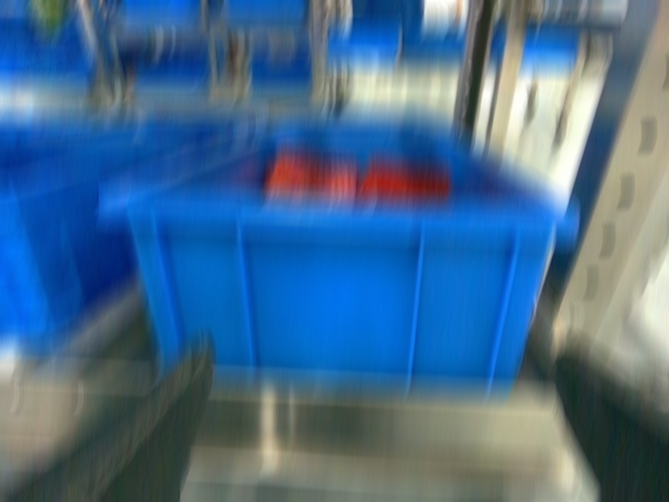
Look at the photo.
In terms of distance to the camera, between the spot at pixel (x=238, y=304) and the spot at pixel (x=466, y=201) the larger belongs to the spot at pixel (x=466, y=201).
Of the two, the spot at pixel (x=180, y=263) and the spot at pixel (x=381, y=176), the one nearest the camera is the spot at pixel (x=180, y=263).
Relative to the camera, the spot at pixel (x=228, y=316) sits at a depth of 353 millimetres.
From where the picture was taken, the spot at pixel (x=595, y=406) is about 85 millimetres away.
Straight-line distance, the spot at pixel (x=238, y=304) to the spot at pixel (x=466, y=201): 362 millimetres.
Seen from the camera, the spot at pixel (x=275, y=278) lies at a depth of 330 millimetres.
